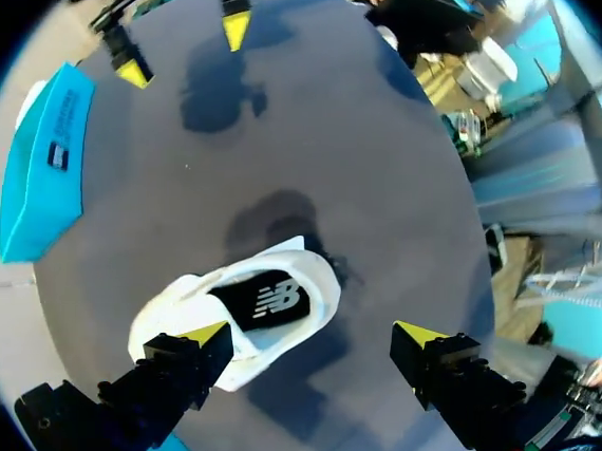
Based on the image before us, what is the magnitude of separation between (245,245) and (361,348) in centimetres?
20.3

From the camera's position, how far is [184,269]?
258 millimetres

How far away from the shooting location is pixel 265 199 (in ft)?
0.888

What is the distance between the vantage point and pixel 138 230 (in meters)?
0.260

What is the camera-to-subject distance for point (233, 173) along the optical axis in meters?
0.272

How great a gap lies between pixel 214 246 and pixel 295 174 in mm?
134

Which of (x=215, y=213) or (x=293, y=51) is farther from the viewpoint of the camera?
(x=293, y=51)

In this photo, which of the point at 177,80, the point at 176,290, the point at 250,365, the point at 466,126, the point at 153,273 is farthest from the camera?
the point at 466,126

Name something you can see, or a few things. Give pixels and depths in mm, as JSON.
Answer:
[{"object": "white shoe", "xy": [242, 308], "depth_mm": 222}]

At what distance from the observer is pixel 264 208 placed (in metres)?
0.269

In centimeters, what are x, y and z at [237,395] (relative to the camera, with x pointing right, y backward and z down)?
(-9.7, -24.3, 24.2)

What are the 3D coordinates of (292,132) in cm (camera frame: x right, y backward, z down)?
(-1.3, -28.0, -12.4)

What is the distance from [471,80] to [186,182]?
6.357 ft

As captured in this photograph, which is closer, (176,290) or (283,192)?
(176,290)

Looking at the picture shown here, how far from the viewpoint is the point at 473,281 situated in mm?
273

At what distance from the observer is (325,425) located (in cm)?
24.3

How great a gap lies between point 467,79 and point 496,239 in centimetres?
132.2

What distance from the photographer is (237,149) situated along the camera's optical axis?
275 mm
